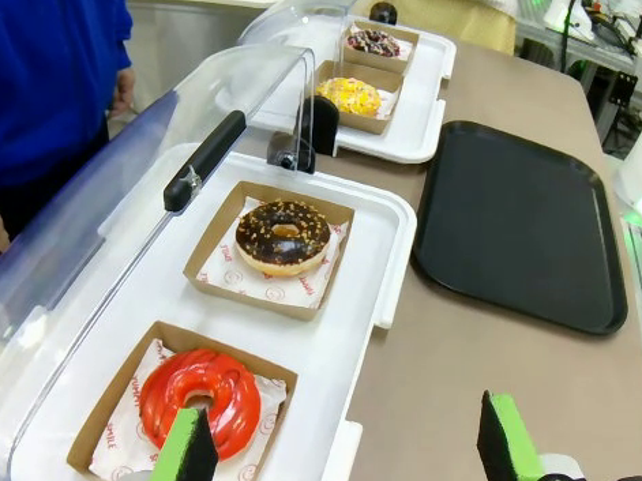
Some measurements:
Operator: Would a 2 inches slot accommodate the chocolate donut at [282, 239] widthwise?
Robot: nope
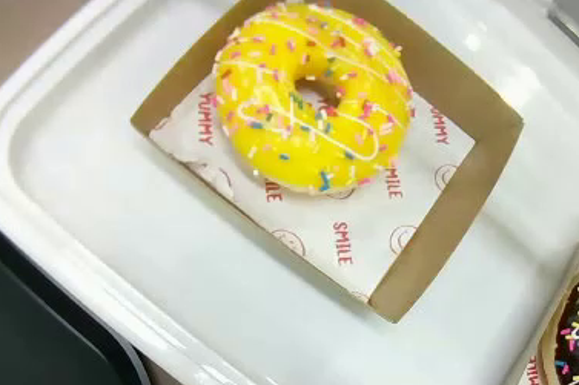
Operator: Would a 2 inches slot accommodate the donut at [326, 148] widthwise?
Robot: nope
